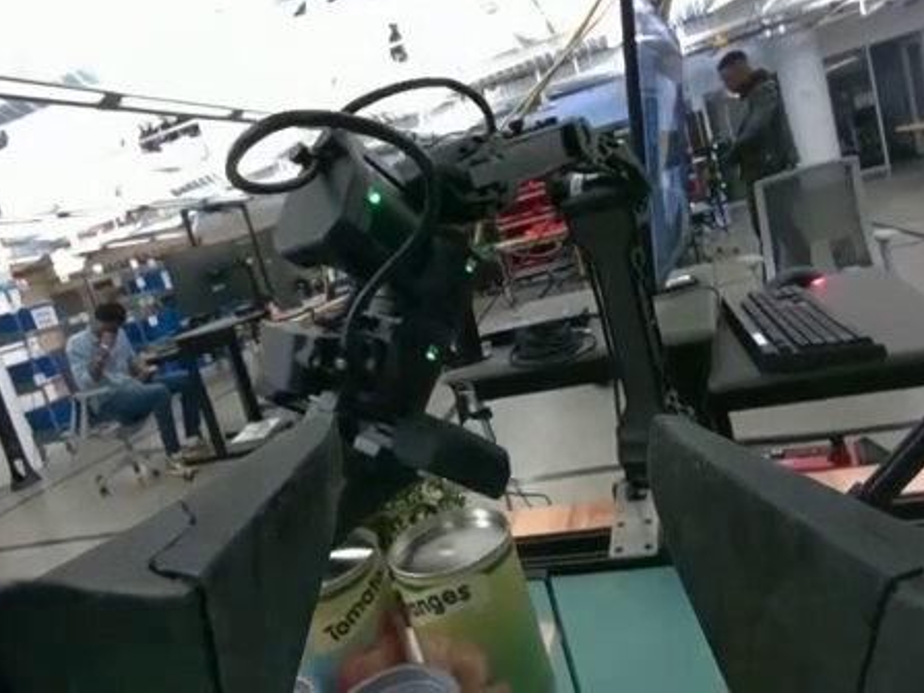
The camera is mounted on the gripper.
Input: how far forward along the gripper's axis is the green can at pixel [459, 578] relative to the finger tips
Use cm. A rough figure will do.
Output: 17
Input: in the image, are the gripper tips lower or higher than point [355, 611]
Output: higher
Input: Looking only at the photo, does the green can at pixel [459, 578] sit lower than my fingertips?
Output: yes
